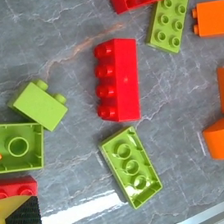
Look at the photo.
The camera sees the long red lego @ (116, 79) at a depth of 244 millimeters.
